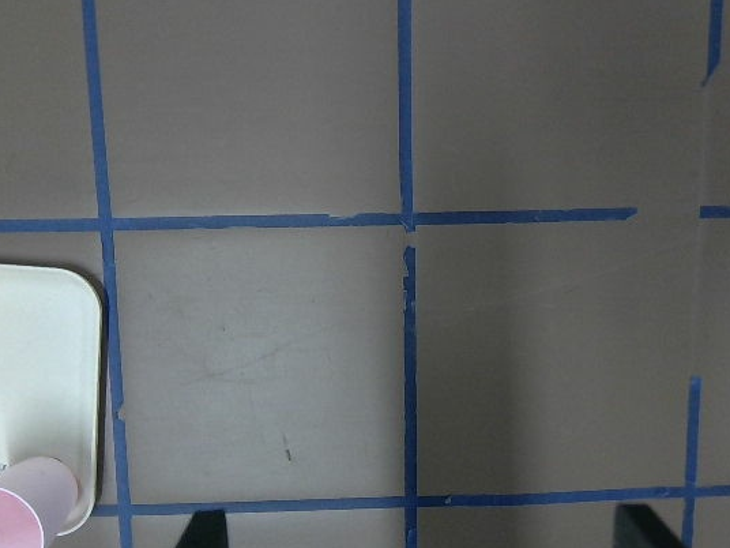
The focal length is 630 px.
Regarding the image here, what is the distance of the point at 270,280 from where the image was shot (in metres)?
0.509

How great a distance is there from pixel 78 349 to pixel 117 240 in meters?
0.094

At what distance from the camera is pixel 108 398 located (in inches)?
20.29

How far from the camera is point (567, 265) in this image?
1.684 ft

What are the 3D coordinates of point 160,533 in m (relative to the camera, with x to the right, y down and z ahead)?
(-0.173, 0.219, 0.528)

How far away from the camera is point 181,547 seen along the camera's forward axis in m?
0.126

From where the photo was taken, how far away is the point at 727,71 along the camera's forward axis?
1.644 ft

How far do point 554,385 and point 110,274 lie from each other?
373 millimetres

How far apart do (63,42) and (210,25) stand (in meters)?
0.113

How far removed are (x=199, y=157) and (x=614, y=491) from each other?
442mm

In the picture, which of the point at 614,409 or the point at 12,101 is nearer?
the point at 12,101

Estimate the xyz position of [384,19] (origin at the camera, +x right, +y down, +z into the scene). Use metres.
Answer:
(0.015, -0.195, 0.491)

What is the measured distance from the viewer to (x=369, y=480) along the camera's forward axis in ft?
1.730

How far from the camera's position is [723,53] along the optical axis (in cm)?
50.0

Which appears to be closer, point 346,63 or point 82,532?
point 346,63

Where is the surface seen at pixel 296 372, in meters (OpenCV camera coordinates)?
(-0.056, 0.081, 0.517)

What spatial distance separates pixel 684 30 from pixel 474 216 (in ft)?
0.710

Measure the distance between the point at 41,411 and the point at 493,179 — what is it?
1.347 ft

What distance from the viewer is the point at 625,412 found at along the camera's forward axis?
0.527 meters

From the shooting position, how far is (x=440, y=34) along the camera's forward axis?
49.3 cm
